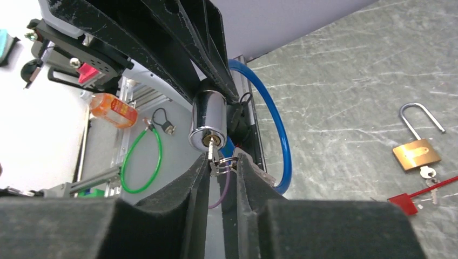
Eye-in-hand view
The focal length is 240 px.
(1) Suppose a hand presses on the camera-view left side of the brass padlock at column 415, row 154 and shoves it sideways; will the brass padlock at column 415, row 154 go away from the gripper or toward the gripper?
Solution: away from the gripper
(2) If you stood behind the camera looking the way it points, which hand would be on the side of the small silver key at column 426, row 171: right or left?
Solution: right
